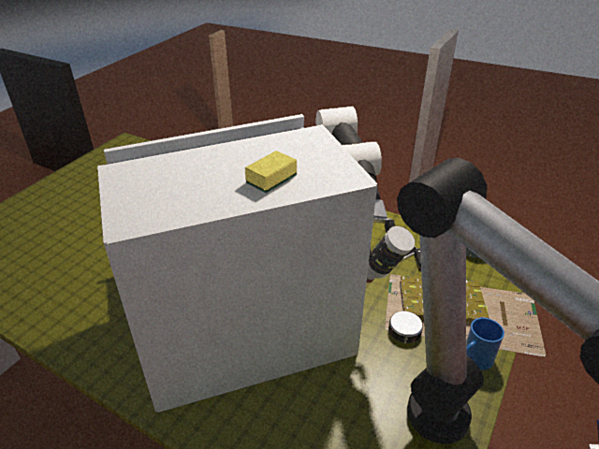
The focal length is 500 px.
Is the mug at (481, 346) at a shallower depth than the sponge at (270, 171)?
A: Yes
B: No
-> B
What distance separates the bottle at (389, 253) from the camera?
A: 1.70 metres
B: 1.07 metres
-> B
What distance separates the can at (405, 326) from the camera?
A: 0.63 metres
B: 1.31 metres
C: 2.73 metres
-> B
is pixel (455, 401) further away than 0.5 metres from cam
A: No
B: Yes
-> B
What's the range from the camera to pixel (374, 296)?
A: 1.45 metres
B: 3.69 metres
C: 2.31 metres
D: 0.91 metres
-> A
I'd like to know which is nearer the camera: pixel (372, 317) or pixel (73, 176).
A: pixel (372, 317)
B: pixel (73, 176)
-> A
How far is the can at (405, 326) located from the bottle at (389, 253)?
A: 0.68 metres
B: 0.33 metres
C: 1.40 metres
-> B
